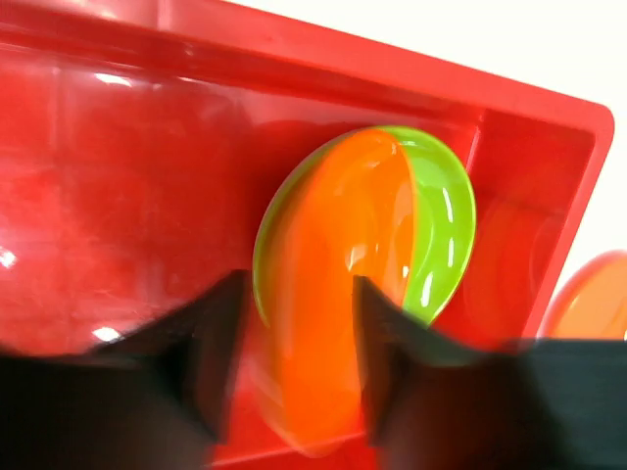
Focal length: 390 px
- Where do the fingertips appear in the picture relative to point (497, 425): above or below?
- In the picture, the fingertips are above point (497, 425).
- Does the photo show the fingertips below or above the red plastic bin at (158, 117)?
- The fingertips appear below the red plastic bin at (158, 117) in the photo.
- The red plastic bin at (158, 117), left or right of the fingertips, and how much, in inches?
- From here, 2.6 in to the left.
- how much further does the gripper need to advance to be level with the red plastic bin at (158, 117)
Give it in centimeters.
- About 7.4 cm.
